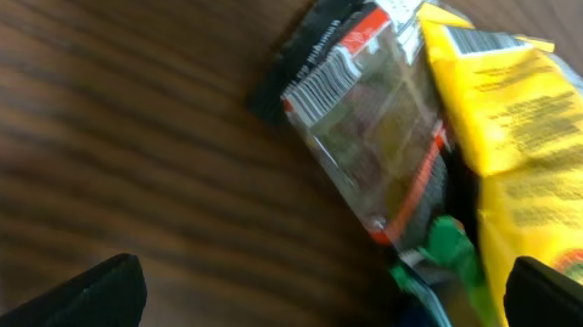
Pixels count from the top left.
the packet at (575, 210) along-axis distance ahead of gripper: 48 millimetres.
sideways move to the packet at (575, 210): Right: 95 millimetres.
